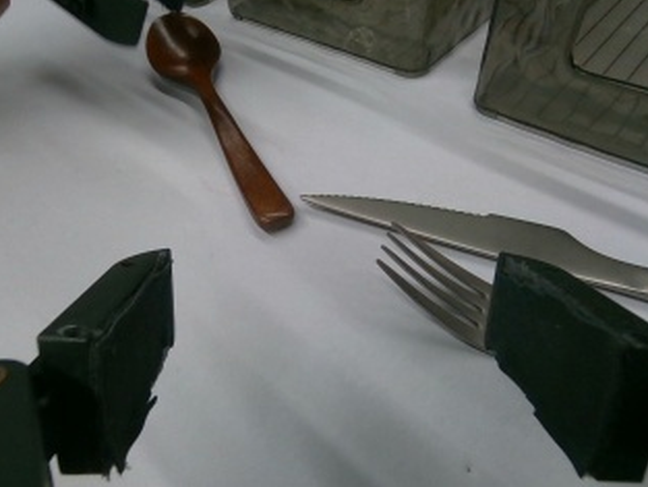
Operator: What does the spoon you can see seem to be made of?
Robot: Wood
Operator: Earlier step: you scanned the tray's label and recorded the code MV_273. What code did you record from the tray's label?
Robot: MV_273
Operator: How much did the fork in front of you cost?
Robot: Can't tell from the photo
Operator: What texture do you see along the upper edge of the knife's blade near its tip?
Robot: The edge has small serrated teeth.
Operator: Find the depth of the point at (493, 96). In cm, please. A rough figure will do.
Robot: 21
